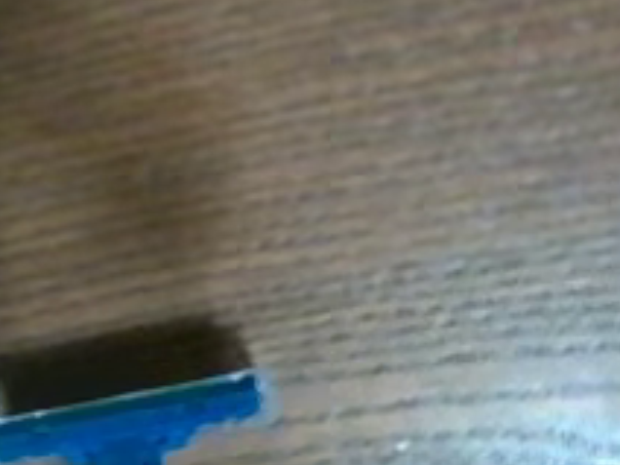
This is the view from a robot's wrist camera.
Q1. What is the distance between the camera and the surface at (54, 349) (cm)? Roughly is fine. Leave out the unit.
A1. 13

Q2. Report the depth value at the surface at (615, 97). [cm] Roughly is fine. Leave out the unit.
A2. 14

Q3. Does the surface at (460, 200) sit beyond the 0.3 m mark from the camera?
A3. No.

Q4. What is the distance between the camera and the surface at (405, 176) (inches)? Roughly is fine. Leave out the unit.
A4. 5

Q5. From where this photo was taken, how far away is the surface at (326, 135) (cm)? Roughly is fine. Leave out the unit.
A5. 13

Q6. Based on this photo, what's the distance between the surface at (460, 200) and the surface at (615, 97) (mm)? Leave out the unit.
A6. 24

